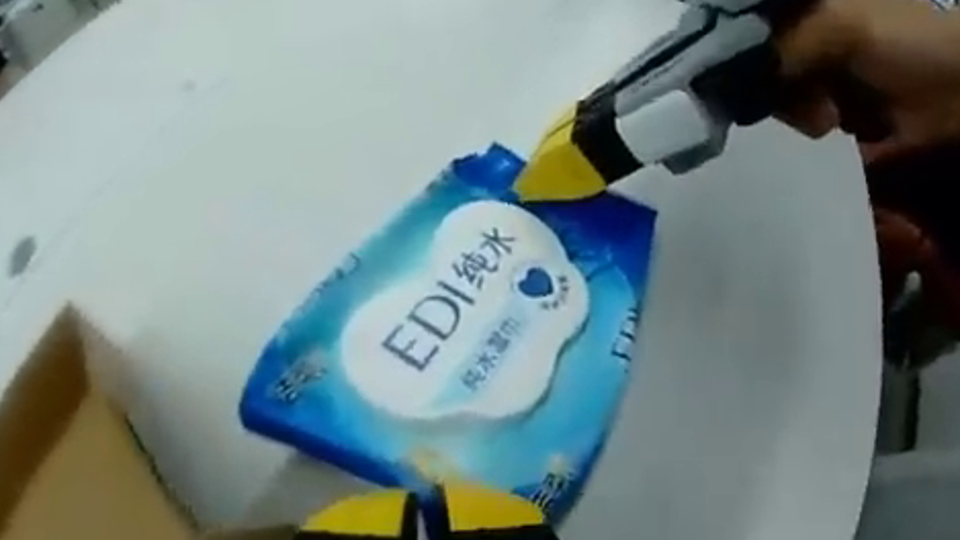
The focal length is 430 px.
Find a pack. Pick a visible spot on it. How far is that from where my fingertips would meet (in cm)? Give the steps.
Where the fingertips would meet: at (419, 459), depth ≈ 12.4 cm
Pack: at (463, 326), depth ≈ 15.9 cm
Forward = object depth - fingertip depth = 15.9 - 12.4 = 3.5 cm
Right of the fingertips ≈ 1.6 cm
Down from the fingertips ≈ -3.8 cm
Total distance = √(forward² + right² + down²) = √(3.5² + 1.6² + (-3.8)²) = 5.4 cm
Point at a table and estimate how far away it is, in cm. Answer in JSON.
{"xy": [312, 70], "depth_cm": 31.0}
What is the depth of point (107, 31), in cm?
46.0
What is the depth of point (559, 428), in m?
0.144
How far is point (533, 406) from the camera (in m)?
0.145
